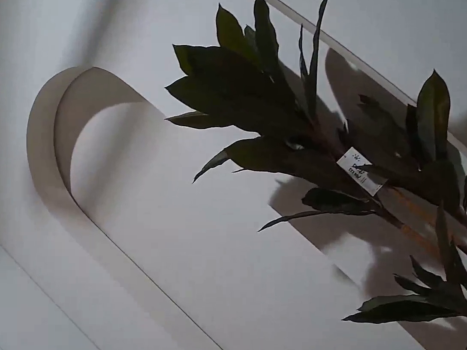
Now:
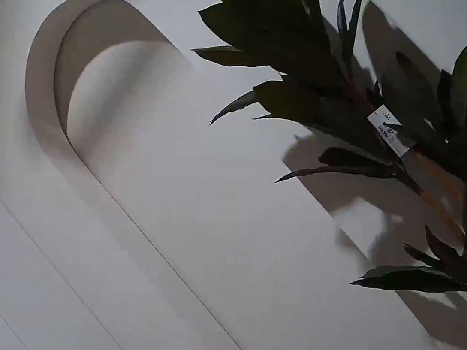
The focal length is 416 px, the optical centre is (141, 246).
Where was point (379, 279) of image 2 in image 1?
[375, 311]
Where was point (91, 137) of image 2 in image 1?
[94, 195]
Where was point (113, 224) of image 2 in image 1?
[121, 275]
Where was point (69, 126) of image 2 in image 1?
[73, 187]
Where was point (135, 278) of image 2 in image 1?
[147, 325]
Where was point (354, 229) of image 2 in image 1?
[346, 263]
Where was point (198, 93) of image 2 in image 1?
[186, 146]
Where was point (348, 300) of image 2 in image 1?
[354, 329]
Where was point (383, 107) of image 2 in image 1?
[352, 150]
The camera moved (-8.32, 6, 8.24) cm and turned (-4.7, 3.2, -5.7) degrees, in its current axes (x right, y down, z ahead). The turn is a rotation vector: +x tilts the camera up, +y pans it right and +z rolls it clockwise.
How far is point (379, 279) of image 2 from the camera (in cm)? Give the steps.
In image 1: (375, 311)
Lens distortion: too large to triangulate
Estimated depth ~ 101.7 cm
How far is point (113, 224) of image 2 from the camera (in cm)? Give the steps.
In image 1: (121, 275)
Lens distortion: small
With the camera's turn undone = (121, 275) rotated by (4.7, -3.2, 5.7) degrees = (97, 238)
Disparity in x = 97 - 113 = -16 px
Pixels from centre = 97 - 141 = -44 px
Depth = (focal length * move right - pixels from centre * move ahead) / disparity = (416 * (-8.32) - (-44) * 8.24) / (-16) = (-3461.12 - (-362.56)) / (-16) = -3098.56 / (-16) = 193.7 cm
